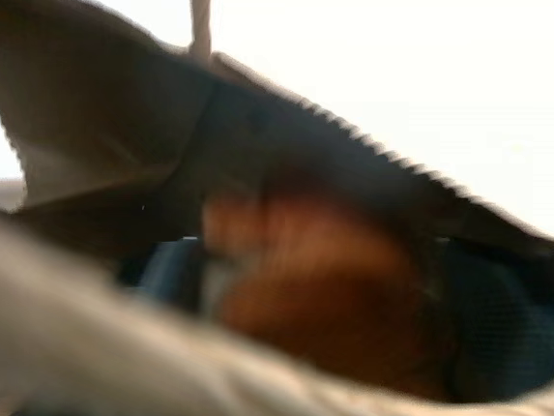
Less than 19 cm between the lens and the surface at (249, 162)?
Answer: yes
Tell which is farther away: the surface at (126, 121) or the surface at (506, 362).
Answer: the surface at (126, 121)
Say the depth of the surface at (371, 209).
Answer: 8.9 cm
The surface at (236, 183) is how far from the surface at (506, 362)?
Answer: 7.1 cm
What's the camera's distance to the surface at (236, 183)?
Answer: 10.1 cm
Length of the straight line joining the surface at (249, 162) and the surface at (326, 130)?
Answer: 2.2 cm
20 cm — is the surface at (218, 198) closer than that to the camera?
Answer: yes
